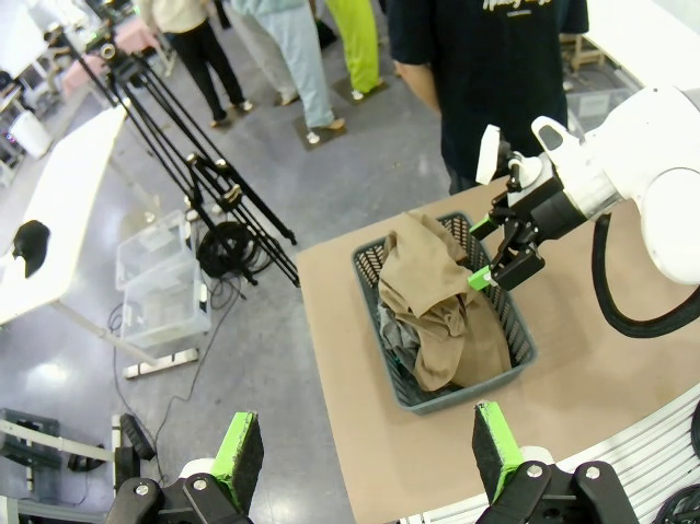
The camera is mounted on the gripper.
The distance from the camera to pixel (479, 55) is 0.66m.
The distance from the camera to pixel (421, 197) is 1.82m.
The distance from the camera to pixel (524, 105) is 0.74m.
The distance from the camera to pixel (394, 127) is 2.10m.
The distance from the camera to pixel (346, 139) is 2.13m.
The distance from the camera to pixel (165, 474) is 1.51m.
The camera is separated from pixel (296, 152) by 2.18m.
